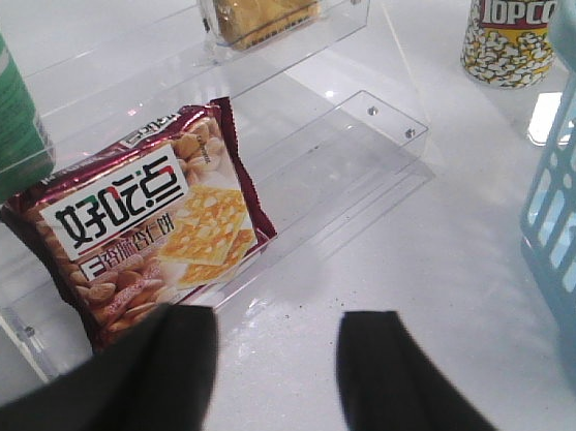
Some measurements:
The span of the maroon snack packet near x=155, y=219 from edge to edge is 14 cm.
